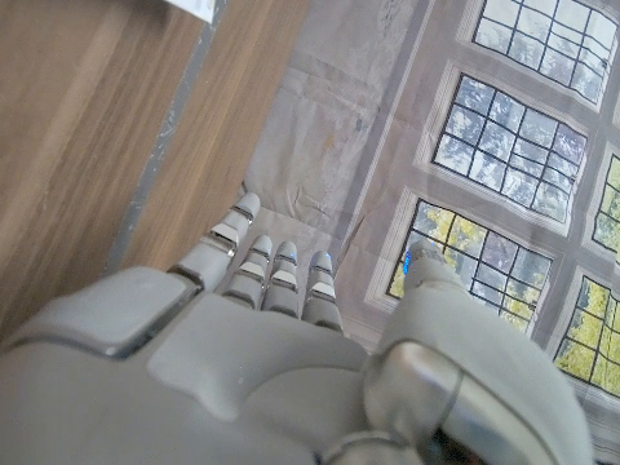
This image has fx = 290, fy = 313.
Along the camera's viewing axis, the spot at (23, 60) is 11.1 cm out.
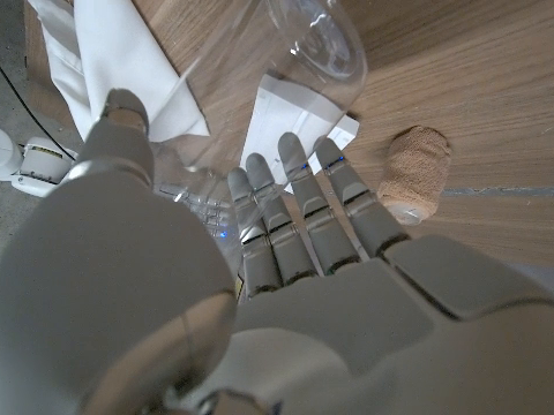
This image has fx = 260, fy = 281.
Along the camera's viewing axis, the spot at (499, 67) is 19.5 cm out.
